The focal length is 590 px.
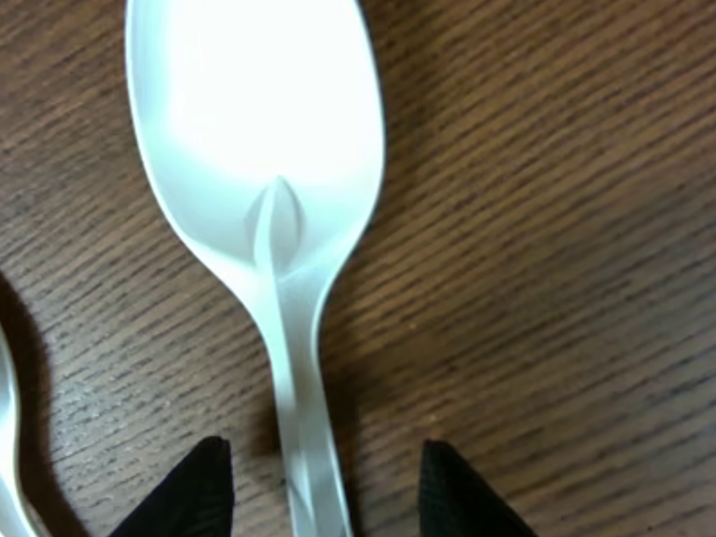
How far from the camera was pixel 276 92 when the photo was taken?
93 millimetres

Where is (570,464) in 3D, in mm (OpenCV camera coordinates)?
(35, 32, 99)

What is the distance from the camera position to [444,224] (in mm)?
96

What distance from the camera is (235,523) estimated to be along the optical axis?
0.105m

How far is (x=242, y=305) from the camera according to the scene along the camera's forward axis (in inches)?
3.96

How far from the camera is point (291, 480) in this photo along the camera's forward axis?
0.103m

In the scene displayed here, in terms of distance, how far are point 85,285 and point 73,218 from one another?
0.012 meters

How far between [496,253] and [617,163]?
0.076 feet

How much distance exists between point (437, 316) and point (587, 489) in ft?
0.123

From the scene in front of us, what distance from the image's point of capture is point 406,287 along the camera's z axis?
0.321 feet

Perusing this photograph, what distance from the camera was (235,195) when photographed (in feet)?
0.312

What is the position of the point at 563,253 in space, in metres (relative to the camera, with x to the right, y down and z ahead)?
(0.033, -0.003, 0.095)

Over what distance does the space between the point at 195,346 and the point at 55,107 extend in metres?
0.049

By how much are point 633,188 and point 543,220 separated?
14 millimetres

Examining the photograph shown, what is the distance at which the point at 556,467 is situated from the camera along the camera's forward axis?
0.324ft

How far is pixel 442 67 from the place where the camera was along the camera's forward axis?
0.308ft

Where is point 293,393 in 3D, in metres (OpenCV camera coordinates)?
(-0.011, 0.021, 0.099)

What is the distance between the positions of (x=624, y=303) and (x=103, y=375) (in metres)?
0.090
